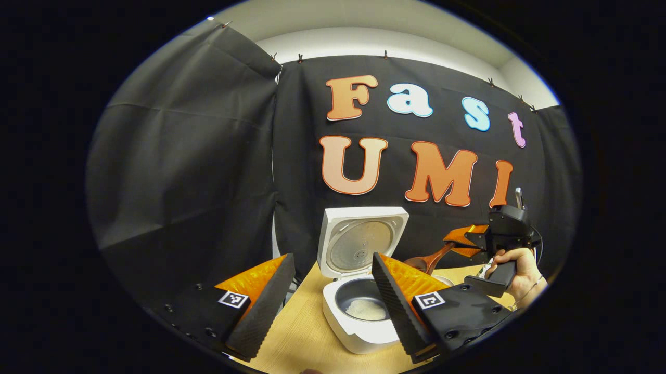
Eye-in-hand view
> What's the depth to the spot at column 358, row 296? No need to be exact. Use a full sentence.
Looking through the camera, the spot at column 358, row 296 is about 44 cm away.
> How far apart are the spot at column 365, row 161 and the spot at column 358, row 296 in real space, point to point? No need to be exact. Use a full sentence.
Measured point to point, the spot at column 365, row 161 and the spot at column 358, row 296 are 63 cm apart.
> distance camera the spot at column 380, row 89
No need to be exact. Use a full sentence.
In this image, the depth of the spot at column 380, row 89 is roughly 67 cm.
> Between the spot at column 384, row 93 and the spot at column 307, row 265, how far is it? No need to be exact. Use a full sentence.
A string stretched from the spot at column 307, row 265 to the spot at column 384, row 93 would measure 119 cm.
